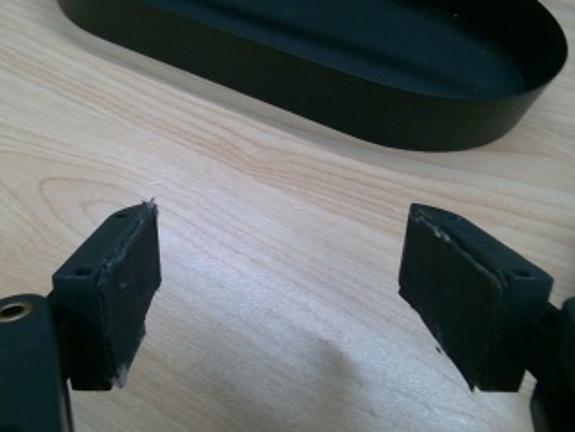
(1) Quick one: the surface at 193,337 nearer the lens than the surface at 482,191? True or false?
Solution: True.
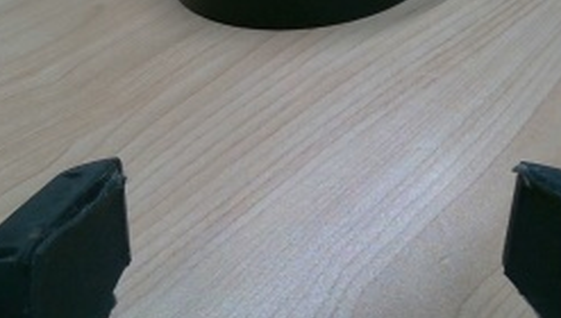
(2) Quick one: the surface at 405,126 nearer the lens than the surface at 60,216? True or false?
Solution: False.
